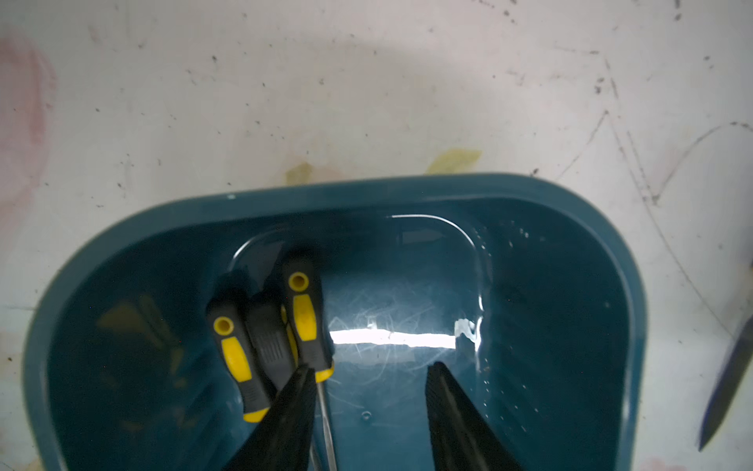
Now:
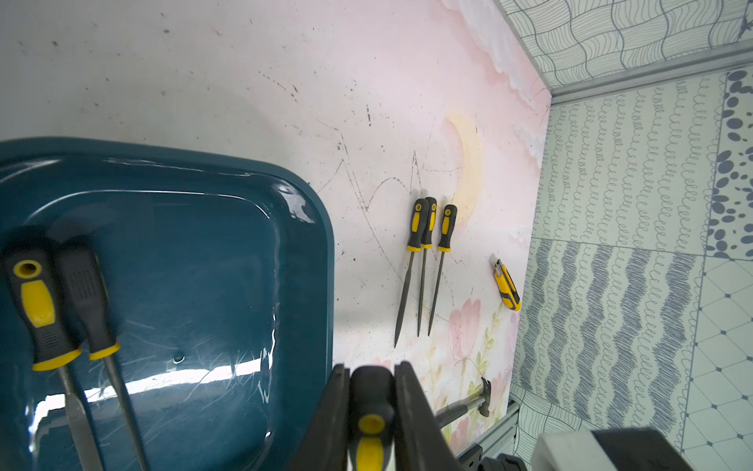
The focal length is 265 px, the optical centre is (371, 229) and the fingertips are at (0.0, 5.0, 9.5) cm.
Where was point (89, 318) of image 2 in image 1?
[279, 380]
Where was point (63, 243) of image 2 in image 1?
[257, 291]
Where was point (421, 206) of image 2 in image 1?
out of view
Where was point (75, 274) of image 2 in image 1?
[263, 336]
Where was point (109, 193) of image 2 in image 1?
[284, 232]
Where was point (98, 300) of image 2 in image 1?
[285, 361]
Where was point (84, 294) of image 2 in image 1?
[273, 357]
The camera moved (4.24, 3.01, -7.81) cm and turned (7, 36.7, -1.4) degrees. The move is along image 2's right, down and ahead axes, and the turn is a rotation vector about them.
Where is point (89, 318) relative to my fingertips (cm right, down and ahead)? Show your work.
Same point in image 1: (279, 380)
Lens distortion: small
With the camera's turn undone = (279, 380) rotated by (-7, -36.7, 1.4) degrees = (-72, 561)
Shift in y = 561 − 318 = 243 px
Pixels from centre = 561 − 229 = 332 px
Depth = (focal length × move down − pixels from centre × move ahead) ÷ shift = (265 × 3.01 − 332 × (-7.81)) ÷ 243 = (797.65 − (-2592.92)) ÷ 243 = 3390.57 ÷ 243 = 14.0 cm
Right of the camera ≈ -14.9 cm
Down from the camera ≈ 4.4 cm
From the fingertips = (right, down, depth) − fingertips = (-14.9, 4.4, 14.0) − (0.0, 5.0, 9.5) = (-14.9, -0.6, 4.5) cm
Would closing now pinch that exact spot? no
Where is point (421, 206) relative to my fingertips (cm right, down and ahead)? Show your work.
Same point in image 1: out of view, so can't triangulate
Estimated depth ≈ 32.1 cm
Right of the camera ≈ 6.1 cm
Down from the camera ≈ -2.6 cm
From the fingertips = (right, down, depth) − fingertips = (6.1, -2.6, 32.1) − (0.0, 5.0, 9.5) = (6.1, -7.6, 22.6) cm
Would closing now pinch that exact spot? no
